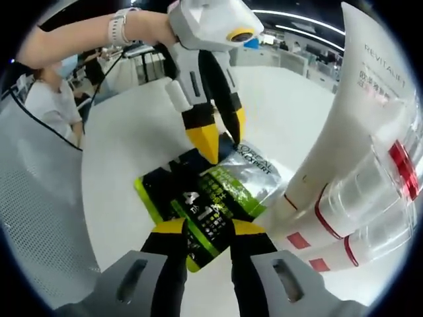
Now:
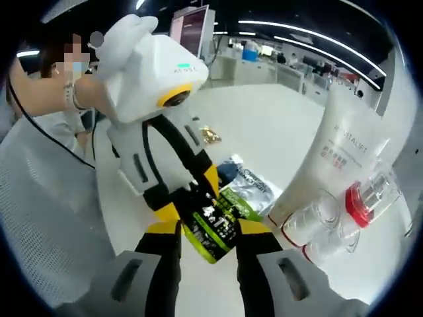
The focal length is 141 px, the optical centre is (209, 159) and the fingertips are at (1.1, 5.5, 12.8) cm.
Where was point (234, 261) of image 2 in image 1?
[229, 261]
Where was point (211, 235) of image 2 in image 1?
[194, 231]
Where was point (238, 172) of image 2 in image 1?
[233, 148]
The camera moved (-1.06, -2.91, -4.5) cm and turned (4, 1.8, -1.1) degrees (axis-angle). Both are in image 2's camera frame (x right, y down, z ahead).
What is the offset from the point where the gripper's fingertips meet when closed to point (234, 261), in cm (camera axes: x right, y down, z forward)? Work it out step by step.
Match in image 1: (229, 261)
Lens distortion: too large to triangulate
Depth ≈ 13.9 cm
Right of the camera ≈ 3.2 cm
Down from the camera ≈ 12.7 cm
Offset = (right, down, depth) − fingertips = (3.2, 12.7, 13.9) − (1.1, 5.5, 12.8) = (2.1, 7.2, 1.1) cm
Between the fingers? no
